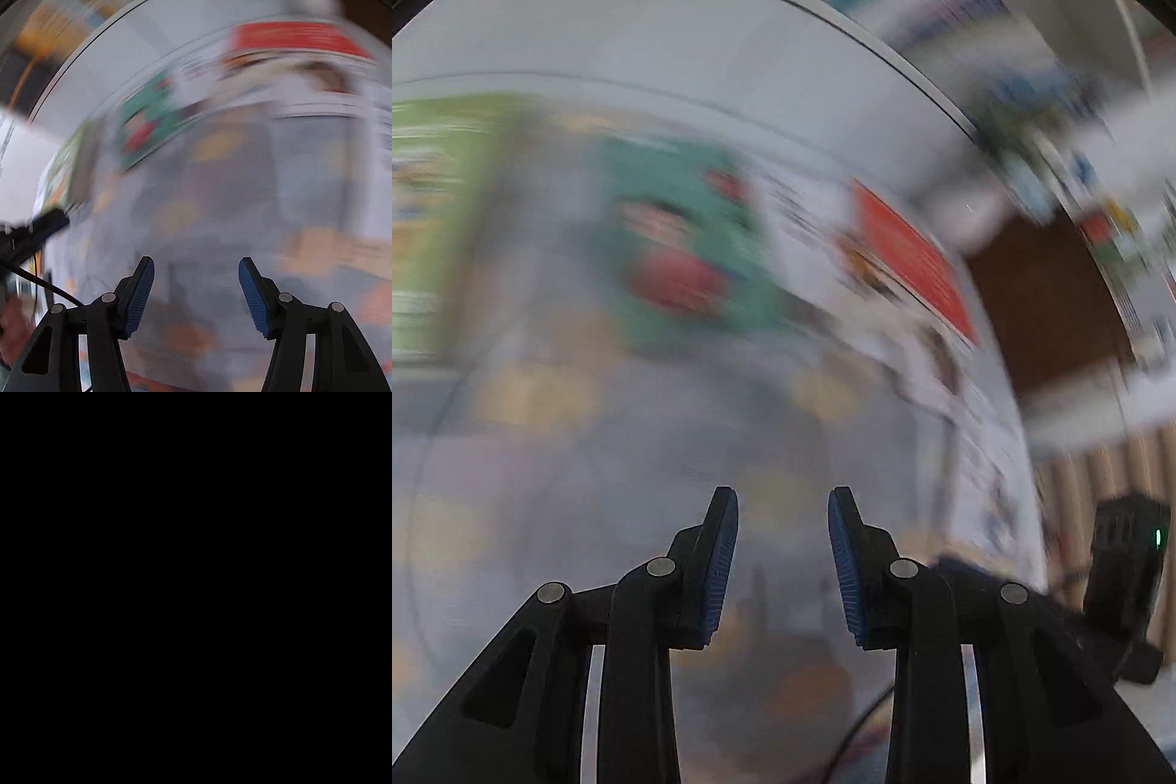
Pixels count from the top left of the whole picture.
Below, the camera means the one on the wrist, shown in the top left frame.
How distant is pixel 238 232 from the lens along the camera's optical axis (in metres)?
0.167

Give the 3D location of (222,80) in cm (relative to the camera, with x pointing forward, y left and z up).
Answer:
(23.7, -3.9, 17.1)

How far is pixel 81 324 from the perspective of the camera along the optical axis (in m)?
0.056

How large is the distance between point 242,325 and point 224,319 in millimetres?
19

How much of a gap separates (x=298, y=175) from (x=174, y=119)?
0.184 meters

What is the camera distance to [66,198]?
281 mm

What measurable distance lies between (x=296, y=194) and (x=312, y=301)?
96 millimetres

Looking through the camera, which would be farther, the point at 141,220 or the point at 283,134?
the point at 141,220

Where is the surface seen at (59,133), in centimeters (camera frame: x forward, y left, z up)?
(51.1, 48.9, 24.0)

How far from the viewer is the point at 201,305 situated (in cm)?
16.0

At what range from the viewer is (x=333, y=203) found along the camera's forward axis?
0.434ft

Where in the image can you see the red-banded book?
(295, 36)

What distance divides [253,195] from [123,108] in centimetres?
34.9

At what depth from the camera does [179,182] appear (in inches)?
8.53

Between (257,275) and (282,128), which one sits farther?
(282,128)

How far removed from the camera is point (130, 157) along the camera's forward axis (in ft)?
0.905

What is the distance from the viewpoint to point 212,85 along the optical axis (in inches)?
9.56

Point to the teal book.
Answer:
[147,123]

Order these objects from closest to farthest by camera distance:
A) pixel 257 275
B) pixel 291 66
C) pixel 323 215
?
pixel 257 275 < pixel 323 215 < pixel 291 66
